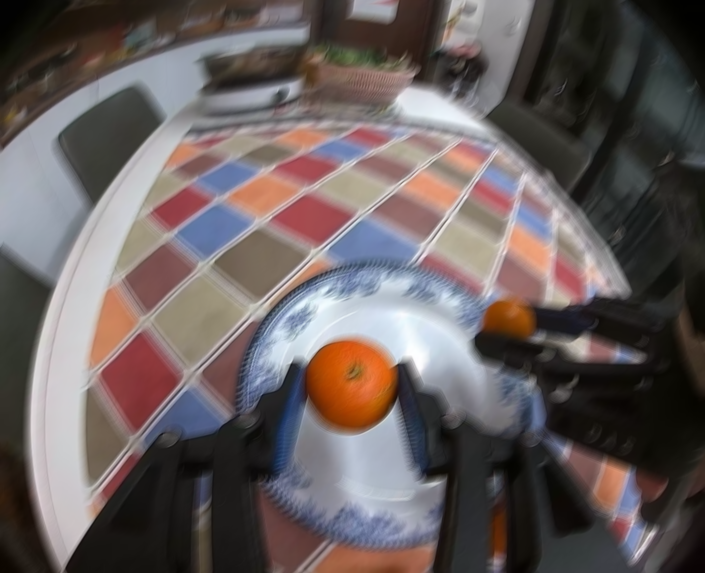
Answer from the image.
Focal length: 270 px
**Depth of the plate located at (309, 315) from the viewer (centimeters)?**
Roughly 19.9 centimetres.

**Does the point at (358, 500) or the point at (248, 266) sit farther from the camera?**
The point at (248, 266).

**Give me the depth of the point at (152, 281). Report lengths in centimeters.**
Roughly 20.9 centimetres.

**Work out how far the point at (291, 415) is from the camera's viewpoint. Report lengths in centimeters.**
Roughly 8.5 centimetres.

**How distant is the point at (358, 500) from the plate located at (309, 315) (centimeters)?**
Roughly 13.5 centimetres.

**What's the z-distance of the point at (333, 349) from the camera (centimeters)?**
Roughly 10.5 centimetres.

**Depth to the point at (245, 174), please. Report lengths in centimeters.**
Roughly 30.8 centimetres.

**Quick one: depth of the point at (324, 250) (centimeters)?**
Roughly 24.7 centimetres.

